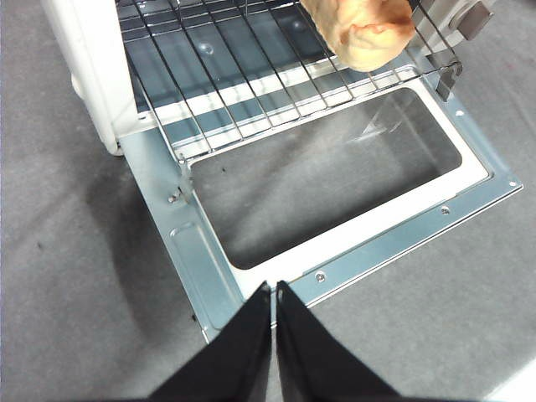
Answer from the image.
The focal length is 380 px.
Question: Please state the horizontal and vertical adjustment that aligns the gripper's axis with the bread near (361,30).
A. left 0.060 m / up 0.090 m B. right 0.060 m / up 0.090 m C. right 0.060 m / down 0.090 m D. left 0.060 m / down 0.090 m
Answer: B

Question: What forward distance along the tool axis separates the fingertips from the bread near (361,30)?
A. 0.172 m B. 0.088 m
Answer: A

